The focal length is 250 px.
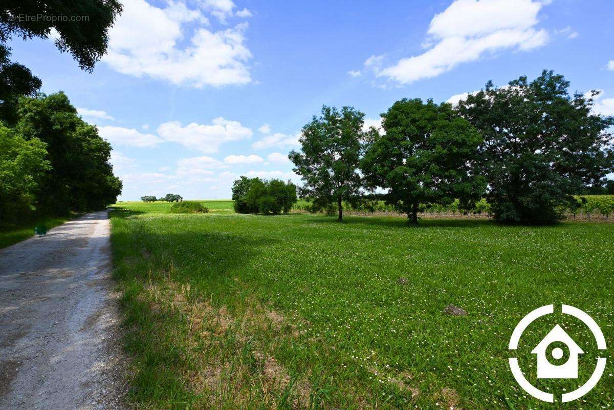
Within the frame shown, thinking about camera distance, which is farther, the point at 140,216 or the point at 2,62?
the point at 140,216

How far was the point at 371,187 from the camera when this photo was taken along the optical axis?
33.8m

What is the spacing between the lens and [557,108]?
91.5ft

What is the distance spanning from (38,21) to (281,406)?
14889 mm

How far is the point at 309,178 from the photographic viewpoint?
36562mm

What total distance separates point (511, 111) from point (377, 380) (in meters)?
37.3

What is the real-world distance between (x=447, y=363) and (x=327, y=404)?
2413 millimetres

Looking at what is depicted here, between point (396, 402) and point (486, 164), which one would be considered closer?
point (396, 402)

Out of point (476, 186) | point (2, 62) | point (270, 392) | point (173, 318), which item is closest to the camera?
point (270, 392)

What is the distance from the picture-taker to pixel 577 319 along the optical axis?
592 cm

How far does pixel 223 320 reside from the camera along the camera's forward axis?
19.9 ft

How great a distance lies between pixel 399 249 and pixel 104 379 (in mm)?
13678

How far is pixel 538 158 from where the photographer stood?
2731cm

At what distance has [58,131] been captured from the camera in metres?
34.7

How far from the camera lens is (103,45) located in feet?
36.2

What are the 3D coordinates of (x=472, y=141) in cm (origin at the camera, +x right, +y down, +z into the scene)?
(1765, -674, 2631)

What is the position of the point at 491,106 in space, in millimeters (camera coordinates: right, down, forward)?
(23384, -12422, 31281)

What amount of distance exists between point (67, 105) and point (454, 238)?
54019mm

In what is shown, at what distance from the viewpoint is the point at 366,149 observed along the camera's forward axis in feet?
118

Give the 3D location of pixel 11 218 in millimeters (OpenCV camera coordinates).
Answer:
(-24960, 1102, 20844)

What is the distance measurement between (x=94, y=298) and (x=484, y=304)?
11.3 metres

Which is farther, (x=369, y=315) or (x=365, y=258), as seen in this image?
(x=365, y=258)

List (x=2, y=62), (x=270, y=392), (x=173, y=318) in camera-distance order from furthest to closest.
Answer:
(x=2, y=62), (x=173, y=318), (x=270, y=392)
